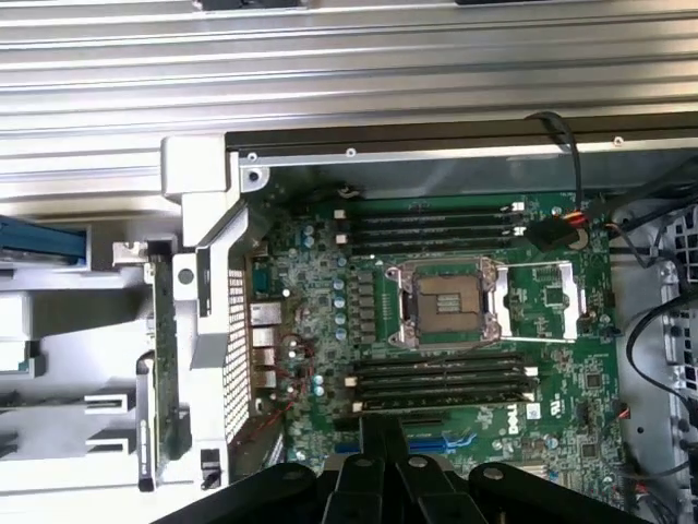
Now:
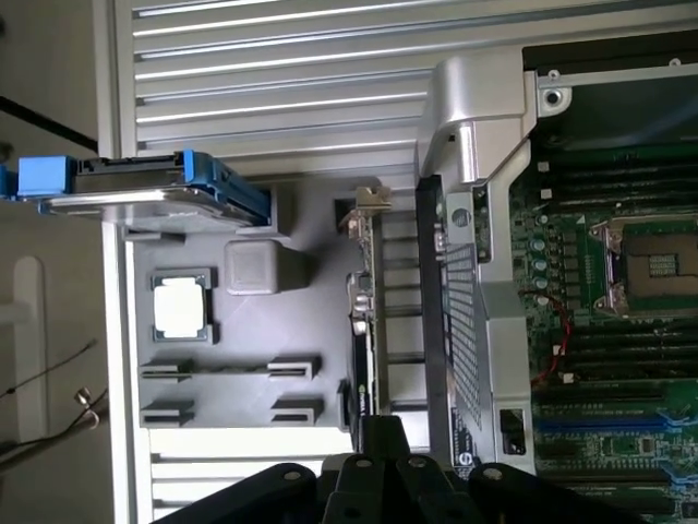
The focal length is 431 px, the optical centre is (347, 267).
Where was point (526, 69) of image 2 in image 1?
[229, 150]
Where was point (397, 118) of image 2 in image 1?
hidden
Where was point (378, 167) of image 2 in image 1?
hidden
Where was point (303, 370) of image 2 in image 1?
[119, 402]
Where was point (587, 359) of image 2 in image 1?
[381, 389]
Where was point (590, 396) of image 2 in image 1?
hidden
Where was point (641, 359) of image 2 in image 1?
[429, 388]
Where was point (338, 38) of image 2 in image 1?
[170, 84]
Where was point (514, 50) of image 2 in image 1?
[218, 135]
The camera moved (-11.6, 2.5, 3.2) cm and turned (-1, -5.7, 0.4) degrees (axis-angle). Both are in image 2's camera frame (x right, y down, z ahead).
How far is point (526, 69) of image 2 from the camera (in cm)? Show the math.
Match in image 1: (229, 150)
Lens distortion: small
With the camera's turn undone = (229, 150) rotated by (1, 5.7, -0.4) degrees = (273, 145)
Disparity in x = 273 - 526 = -253 px
Pixels from centre = 273 - 347 = -74 px
Depth = (focal length * move right - pixels from centre * move ahead) / disparity = (431 * (-11.6) - (-74) * 3.2) / (-253) = (-4999.6 - (-236.8)) / (-253) = -4762.8 / (-253) = 18.8 cm
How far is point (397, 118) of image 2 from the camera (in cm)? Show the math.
Match in image 1: hidden, so can't triangulate
Estimated depth ~ 36.4 cm
